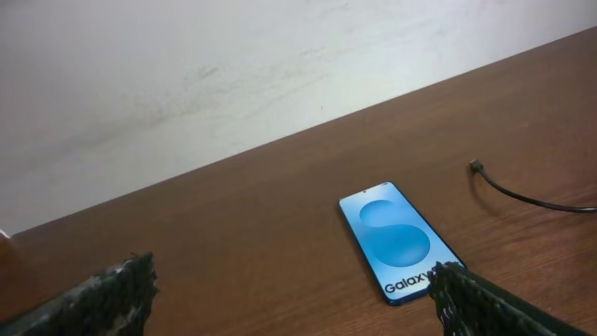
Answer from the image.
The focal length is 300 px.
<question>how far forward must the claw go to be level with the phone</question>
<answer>16.4 cm</answer>
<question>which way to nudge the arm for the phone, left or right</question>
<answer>Right</answer>
